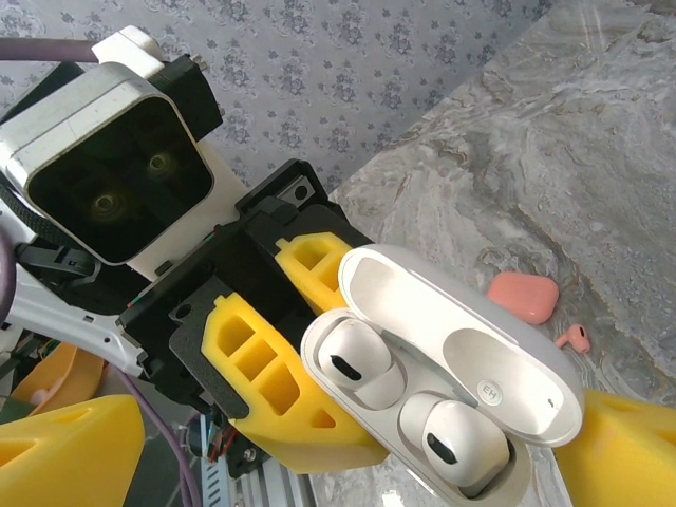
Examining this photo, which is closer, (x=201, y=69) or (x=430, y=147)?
(x=201, y=69)

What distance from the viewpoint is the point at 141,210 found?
0.114 m

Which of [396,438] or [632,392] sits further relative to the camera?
[632,392]

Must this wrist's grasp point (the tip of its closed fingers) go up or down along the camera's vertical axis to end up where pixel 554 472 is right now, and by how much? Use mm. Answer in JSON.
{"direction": "down", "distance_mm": 121}

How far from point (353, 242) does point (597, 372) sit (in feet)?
0.931

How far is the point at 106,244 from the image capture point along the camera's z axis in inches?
4.31

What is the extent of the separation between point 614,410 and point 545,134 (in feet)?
1.577

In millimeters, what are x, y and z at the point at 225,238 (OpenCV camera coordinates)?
(-40, -5, 143)

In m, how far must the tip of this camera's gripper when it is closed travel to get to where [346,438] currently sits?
0.008

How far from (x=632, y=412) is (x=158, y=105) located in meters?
0.122

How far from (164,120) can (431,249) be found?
410mm

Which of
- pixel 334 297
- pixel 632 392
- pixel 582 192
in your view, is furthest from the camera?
pixel 582 192

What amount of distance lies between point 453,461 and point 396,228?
0.475 meters

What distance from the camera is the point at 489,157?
51.5cm

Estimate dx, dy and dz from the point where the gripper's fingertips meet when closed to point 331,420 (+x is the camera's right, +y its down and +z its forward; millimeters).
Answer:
(-3, 6, 8)

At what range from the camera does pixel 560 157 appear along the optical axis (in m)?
0.452

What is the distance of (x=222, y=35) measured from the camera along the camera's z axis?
0.574 metres

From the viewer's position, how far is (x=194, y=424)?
52.0 cm

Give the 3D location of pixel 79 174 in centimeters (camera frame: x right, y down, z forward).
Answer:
(-6.1, -1.8, 9.6)

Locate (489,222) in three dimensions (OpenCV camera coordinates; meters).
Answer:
(0.166, -0.034, 0.457)

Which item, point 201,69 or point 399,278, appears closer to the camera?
point 399,278

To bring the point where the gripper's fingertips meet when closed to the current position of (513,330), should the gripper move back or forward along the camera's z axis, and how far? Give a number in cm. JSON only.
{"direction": "back", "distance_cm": 2.1}

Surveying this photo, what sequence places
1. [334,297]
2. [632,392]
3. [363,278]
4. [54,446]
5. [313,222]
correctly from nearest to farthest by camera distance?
[54,446] < [363,278] < [334,297] < [313,222] < [632,392]

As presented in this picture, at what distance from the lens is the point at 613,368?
30.8 cm

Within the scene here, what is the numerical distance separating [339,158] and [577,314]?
1.597ft

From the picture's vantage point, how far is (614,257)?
35.5cm

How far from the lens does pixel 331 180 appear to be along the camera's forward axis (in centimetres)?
74.8
